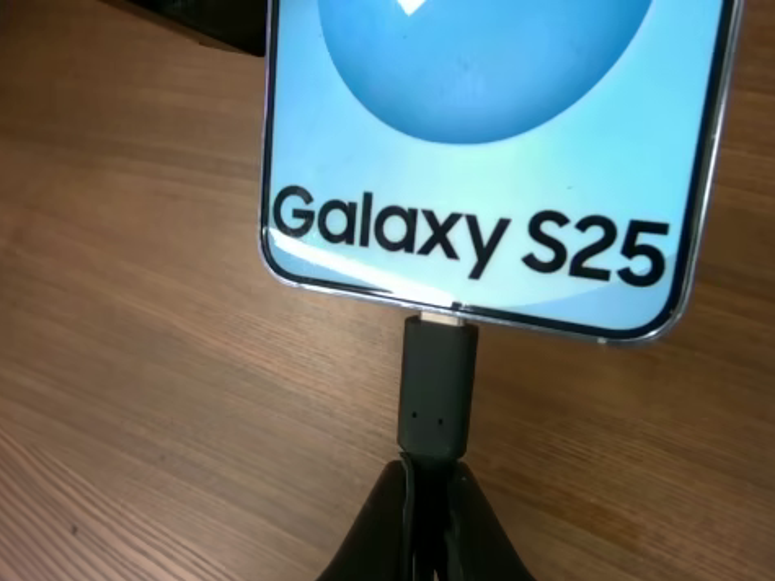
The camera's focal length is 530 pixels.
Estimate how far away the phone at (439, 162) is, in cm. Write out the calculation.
Physical span: about 6.8 cm
Edges: (264, 155), (712, 173)
Span in pixels = sqrt((712 - 264)^2 + (173 - 155)^2) = 448 px
Depth = focal length * physical span / span in pixels = 530 * 6.8 / 448 = 8.0 cm
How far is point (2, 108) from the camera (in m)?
0.541
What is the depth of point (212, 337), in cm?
39.3
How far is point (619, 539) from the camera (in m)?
0.287
